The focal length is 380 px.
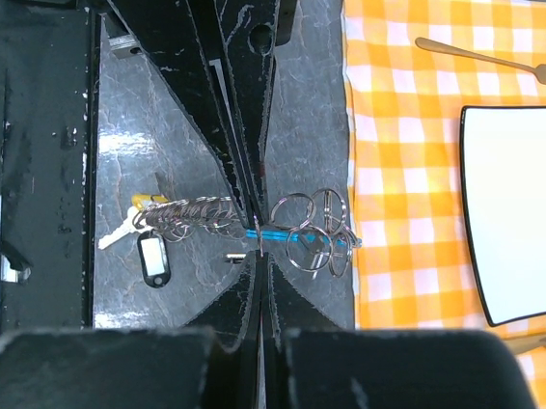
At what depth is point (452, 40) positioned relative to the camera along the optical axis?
39.9 cm

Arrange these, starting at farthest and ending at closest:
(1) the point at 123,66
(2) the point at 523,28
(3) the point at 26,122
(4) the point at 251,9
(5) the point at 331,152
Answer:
(2) the point at 523,28 → (5) the point at 331,152 → (1) the point at 123,66 → (3) the point at 26,122 → (4) the point at 251,9

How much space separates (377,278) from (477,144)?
0.552 feet

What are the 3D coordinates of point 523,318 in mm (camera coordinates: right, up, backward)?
(247, -113, -371)

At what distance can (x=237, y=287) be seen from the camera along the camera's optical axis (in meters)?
0.107

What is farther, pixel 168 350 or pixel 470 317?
pixel 470 317

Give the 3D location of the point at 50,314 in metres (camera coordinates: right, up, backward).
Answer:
(-0.174, -0.086, -0.289)

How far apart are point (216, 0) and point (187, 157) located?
0.233 meters

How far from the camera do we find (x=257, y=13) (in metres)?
0.107

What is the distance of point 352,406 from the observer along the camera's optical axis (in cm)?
3.0

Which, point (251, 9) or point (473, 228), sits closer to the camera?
point (251, 9)

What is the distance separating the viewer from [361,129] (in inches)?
14.19

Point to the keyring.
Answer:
(298, 235)

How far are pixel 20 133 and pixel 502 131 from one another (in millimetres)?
443

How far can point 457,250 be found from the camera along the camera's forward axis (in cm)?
37.5

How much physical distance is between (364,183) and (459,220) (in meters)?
0.109

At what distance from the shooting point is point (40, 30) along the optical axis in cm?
30.6

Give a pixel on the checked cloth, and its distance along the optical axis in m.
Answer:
(414, 122), 0.377 m

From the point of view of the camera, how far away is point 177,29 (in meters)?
0.105
